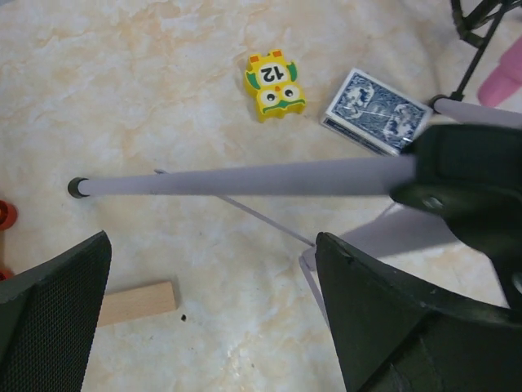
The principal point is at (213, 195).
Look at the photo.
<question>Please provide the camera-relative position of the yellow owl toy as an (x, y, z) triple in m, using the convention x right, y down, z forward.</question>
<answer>(0.059, -0.113, 0.355)</answer>
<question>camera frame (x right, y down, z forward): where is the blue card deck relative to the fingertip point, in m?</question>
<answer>(0.164, -0.096, 0.197)</answer>
